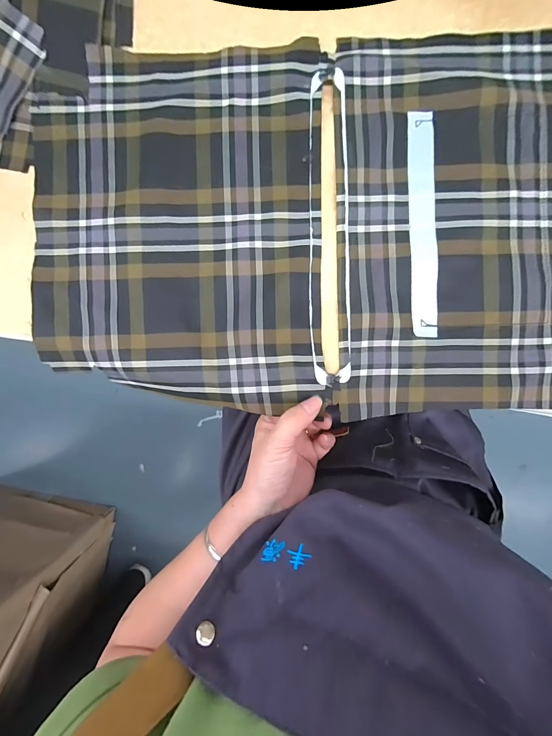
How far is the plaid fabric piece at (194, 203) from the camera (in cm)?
29.5
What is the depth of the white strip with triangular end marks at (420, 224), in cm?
29.1
